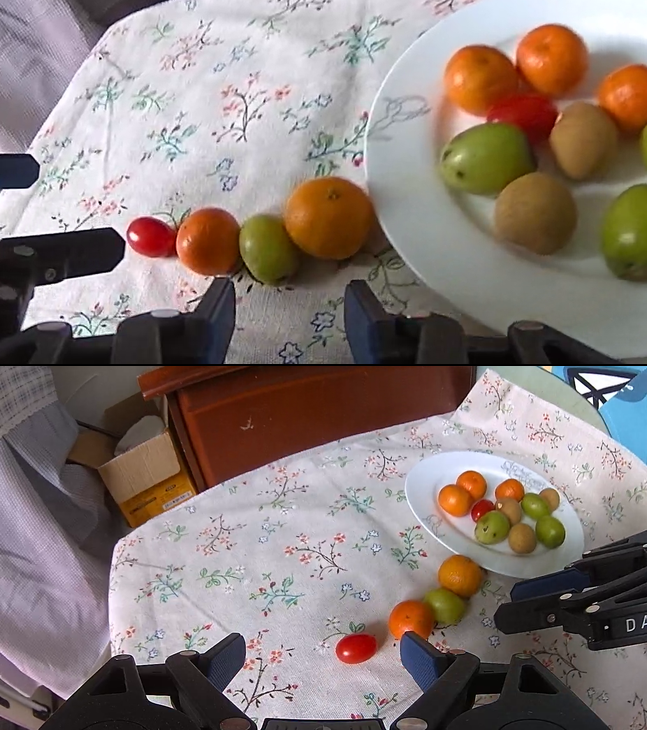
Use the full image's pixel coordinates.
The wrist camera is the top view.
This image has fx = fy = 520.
From the image, the width of the green fruit at pixel (267, 248) is estimated at 21 millimetres.
Of the glossy red cherry tomato at pixel (151, 237) and the green fruit at pixel (267, 248), the more distant from the viewpoint is the glossy red cherry tomato.
The true width of the small orange at pixel (208, 241) is 27 millimetres.
The Euclidean distance from the glossy red cherry tomato at pixel (151, 237) to the small orange at pixel (208, 241) measures 42 millimetres.
